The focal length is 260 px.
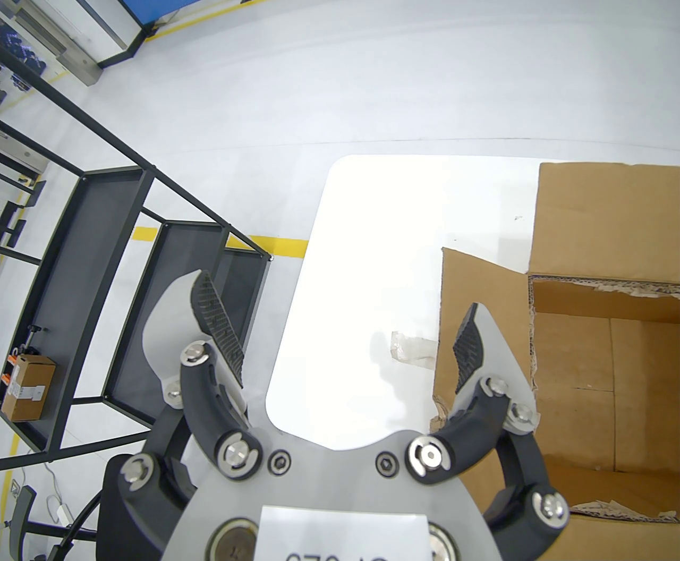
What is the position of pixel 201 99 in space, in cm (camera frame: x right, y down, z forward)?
(-96.3, -139.3, 183.4)

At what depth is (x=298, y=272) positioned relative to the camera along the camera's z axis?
48.21 inches

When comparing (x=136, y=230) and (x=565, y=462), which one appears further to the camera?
(x=136, y=230)

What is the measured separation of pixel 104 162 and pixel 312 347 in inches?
102.98

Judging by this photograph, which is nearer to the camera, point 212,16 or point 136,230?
point 136,230

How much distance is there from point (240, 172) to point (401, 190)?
1.29 meters

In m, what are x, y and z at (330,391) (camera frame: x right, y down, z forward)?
(0.001, 0.187, 0.447)

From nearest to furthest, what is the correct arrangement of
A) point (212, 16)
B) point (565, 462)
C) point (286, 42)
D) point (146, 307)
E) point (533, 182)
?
point (565, 462)
point (533, 182)
point (146, 307)
point (286, 42)
point (212, 16)

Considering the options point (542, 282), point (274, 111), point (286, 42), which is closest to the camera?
point (542, 282)

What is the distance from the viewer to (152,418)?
2.772 feet

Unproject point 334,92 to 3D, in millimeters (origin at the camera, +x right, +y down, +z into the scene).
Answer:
(31, -1157, 1490)

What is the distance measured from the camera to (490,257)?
440 millimetres

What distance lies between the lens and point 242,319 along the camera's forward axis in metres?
1.14

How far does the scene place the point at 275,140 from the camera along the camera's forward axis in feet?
4.93

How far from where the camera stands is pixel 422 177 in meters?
0.52

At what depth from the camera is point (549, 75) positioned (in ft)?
3.76

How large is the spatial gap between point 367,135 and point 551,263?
1.32 meters

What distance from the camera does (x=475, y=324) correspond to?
110 millimetres

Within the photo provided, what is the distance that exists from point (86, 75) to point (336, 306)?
13.386 feet

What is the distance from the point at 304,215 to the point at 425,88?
955 mm

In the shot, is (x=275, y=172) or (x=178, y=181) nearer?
(x=275, y=172)

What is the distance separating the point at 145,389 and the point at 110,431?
2.503ft

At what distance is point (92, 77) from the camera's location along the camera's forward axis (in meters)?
2.51
